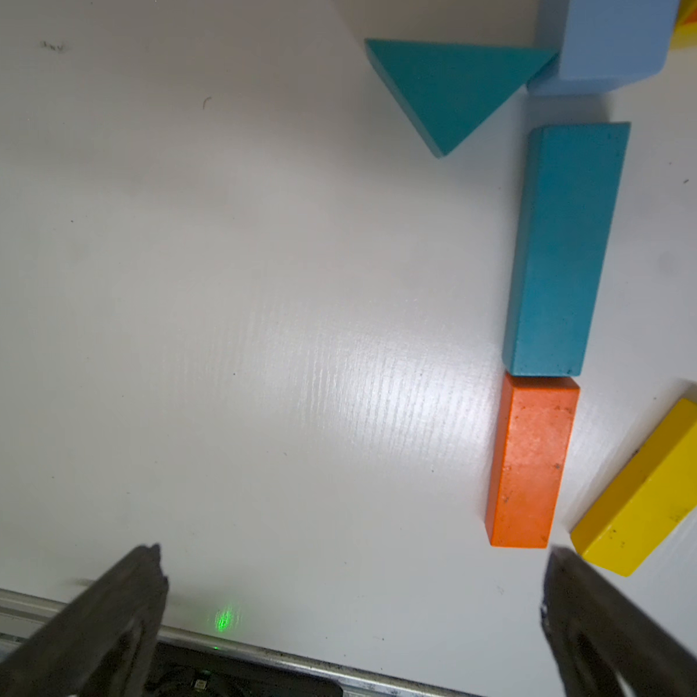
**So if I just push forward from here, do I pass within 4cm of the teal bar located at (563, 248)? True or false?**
False

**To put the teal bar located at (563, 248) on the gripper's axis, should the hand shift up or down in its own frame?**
Shift up.

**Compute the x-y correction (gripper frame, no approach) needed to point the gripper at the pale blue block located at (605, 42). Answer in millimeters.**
The gripper should go 72mm right and 111mm up.

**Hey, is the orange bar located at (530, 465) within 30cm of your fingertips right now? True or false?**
True

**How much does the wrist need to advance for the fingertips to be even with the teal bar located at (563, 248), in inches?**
It's 3.4in.

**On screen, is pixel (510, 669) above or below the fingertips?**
Pixel (510, 669) appears below the fingertips in the photo.

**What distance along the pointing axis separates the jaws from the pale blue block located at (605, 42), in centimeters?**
7.4cm from the fingertips.

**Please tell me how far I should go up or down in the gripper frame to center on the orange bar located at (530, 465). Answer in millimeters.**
You'd move 42mm down.

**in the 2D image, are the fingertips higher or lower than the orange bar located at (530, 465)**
In the 2D image, the fingertips appear lower than the orange bar located at (530, 465).

